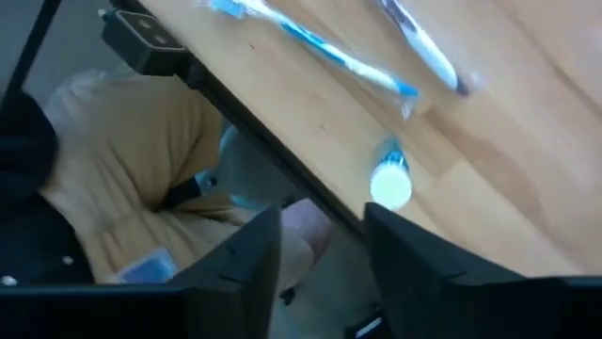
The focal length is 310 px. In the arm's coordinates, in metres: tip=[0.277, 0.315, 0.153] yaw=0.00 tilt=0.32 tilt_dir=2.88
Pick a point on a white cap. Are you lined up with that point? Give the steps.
White cap: at (390, 179)
Spot straight below the gripper: (371, 137)
Gap right in the picture ~ 0.019 m
Gap up in the picture ~ -0.012 m
Picture right, in the arm's axes = (cos(yaw), sin(yaw)) = (cos(0.00), sin(0.00)) = (1.000, 0.000)
Picture up, in the arm's axes = (-sin(yaw), cos(yaw)) = (0.000, 1.000)
Move = gap right * picture right + gap up * picture up = 0.019 * (1.000, 0.000) + (-0.012) * (0.000, 1.000) = (0.019, -0.012) m
New position = tip + move = (0.277, 0.315) + (0.019, -0.012) = (0.296, 0.303) m
Length of the move = sqrt(0.019**2 + (-0.012)**2) = 0.022 m
Lined up (within 0.02 m)? 0.022 >= 0.02, so no
